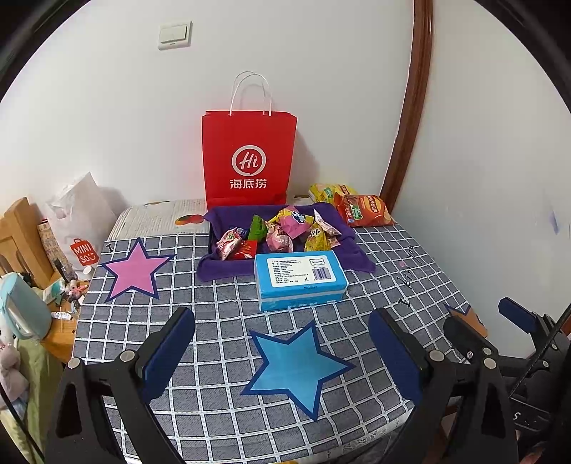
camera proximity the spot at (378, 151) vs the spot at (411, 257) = spot at (411, 257)
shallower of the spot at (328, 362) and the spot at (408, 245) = spot at (328, 362)
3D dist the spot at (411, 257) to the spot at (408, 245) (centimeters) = 5.9
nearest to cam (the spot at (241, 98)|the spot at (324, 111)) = spot at (241, 98)
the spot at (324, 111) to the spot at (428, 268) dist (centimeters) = 55.1
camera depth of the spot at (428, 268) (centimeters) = 50.5
